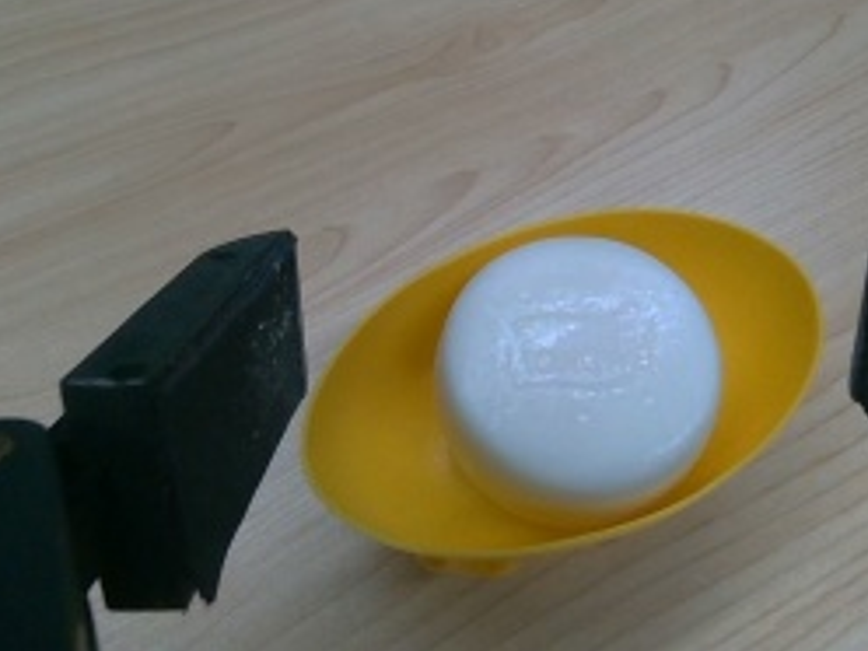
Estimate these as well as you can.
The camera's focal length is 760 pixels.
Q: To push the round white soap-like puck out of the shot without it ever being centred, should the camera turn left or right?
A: Left.
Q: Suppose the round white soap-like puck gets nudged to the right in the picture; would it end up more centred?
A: No.
